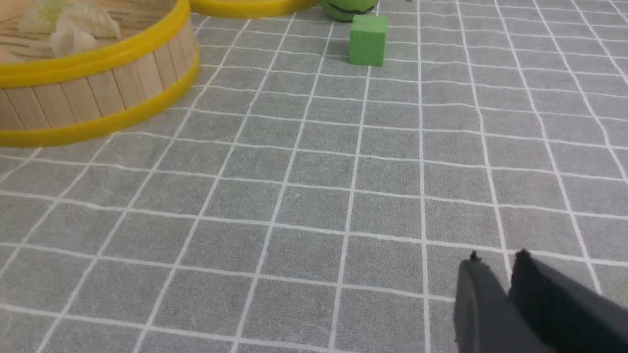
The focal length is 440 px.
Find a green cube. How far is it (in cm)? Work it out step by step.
Pixel: (368, 40)
Edge pixels: (350, 38), (385, 42)
Size in pixels = √((385 − 350)² + (42 − 38)²) = 35 px
True size ≈ 3.4 cm
Distance from the camera = focal length × true size ÷ size in pixels = 440 × 3.4 ÷ 35 = 42.7 cm
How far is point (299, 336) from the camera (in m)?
0.23
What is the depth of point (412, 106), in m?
0.39
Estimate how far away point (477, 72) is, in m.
0.43
